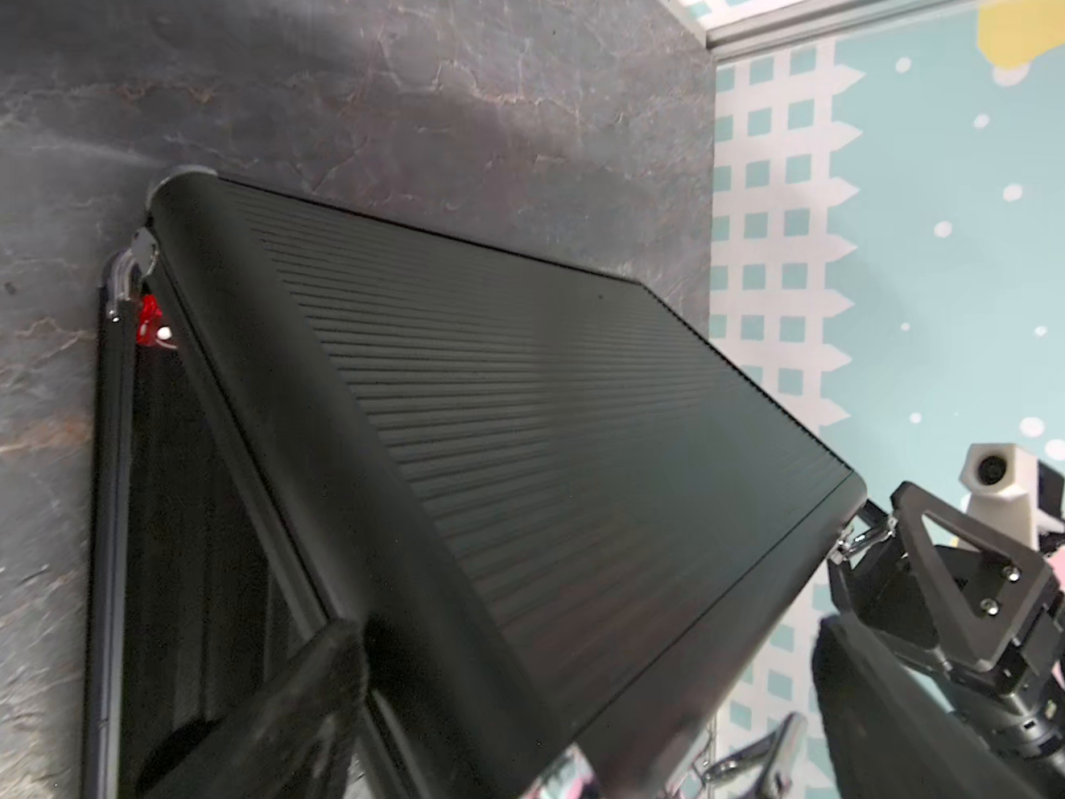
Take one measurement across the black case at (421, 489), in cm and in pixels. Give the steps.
True size ≈ 17.6 cm
Edge pixels: (165, 312), (722, 697)
Apparent size = √((722 − 165)² + (697 − 312)²) = 677 px
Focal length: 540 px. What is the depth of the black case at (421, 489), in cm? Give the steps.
Distance from the camera = focal length × true size ÷ apparent size = 540 × 17.6 ÷ 677 = 14.0 cm
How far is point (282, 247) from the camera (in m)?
0.17
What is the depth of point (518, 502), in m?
0.13
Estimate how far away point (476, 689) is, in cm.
8.8
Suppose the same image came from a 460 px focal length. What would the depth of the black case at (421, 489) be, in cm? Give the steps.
Distance from the camera = focal length × true size ÷ apparent size = 460 × 17.6 ÷ 677 = 12.0 cm
